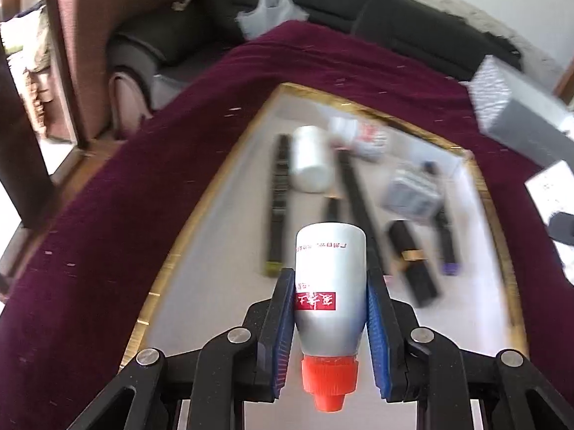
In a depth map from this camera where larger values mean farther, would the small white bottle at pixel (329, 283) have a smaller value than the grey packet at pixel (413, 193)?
yes
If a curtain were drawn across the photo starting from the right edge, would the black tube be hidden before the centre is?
yes
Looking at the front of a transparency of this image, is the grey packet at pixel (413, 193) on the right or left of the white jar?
right
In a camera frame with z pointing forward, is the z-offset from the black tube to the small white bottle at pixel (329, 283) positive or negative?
negative
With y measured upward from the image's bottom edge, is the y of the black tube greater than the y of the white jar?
no
